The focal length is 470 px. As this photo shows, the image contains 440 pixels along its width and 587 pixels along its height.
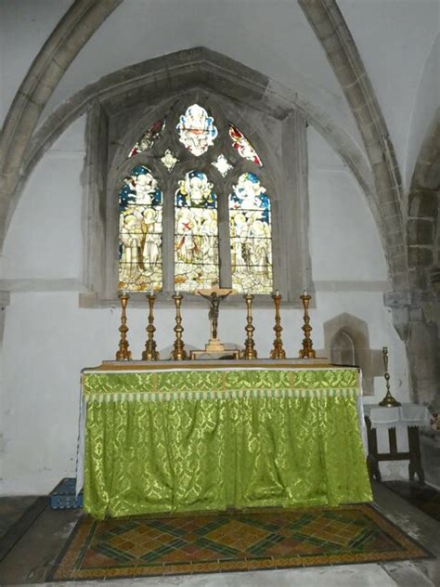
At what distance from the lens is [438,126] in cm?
545

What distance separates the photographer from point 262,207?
22.9 feet

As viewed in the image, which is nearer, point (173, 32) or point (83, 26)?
point (83, 26)

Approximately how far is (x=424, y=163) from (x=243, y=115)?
110 inches

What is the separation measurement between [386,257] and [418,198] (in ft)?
2.83

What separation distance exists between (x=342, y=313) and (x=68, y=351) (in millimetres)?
3501

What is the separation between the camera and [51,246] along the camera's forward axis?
5.87 meters

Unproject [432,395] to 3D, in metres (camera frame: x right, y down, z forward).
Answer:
(2.65, 1.27, 5.88)

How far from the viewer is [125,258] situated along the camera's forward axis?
21.4ft

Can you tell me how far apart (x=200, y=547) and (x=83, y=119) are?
5.30 meters

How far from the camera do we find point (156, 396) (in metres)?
4.27

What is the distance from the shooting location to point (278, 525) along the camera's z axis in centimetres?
390

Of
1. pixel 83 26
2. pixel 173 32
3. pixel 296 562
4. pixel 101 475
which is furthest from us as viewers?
pixel 173 32

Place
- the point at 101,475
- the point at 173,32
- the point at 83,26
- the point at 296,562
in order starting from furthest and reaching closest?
the point at 173,32, the point at 83,26, the point at 101,475, the point at 296,562

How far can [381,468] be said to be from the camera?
5812 mm

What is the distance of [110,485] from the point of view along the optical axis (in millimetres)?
4109

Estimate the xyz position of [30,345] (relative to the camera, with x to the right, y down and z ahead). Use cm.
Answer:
(-225, 61, 558)

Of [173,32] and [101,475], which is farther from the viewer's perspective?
[173,32]

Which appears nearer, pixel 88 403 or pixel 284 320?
pixel 88 403

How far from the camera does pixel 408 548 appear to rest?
3.40 meters

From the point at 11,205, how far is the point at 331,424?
176 inches

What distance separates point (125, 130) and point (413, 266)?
4.44m

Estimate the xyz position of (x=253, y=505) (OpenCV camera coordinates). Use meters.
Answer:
(0.30, 1.87, 4.14)
